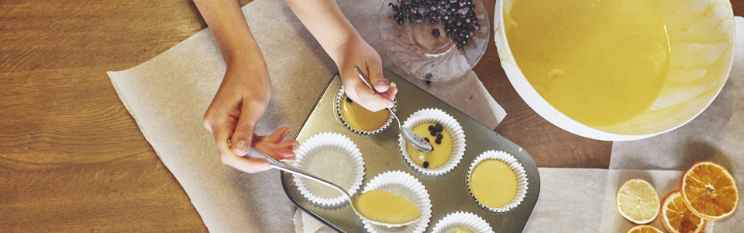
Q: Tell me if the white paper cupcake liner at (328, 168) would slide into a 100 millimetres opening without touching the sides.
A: yep
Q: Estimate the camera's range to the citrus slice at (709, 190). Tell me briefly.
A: In camera coordinates, the citrus slice at (709, 190) has a depth of 487 millimetres.
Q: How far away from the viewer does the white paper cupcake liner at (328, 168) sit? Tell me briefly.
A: The camera sees the white paper cupcake liner at (328, 168) at a depth of 480 millimetres.
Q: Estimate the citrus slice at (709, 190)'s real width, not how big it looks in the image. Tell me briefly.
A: From the image, the width of the citrus slice at (709, 190) is estimated at 68 millimetres.
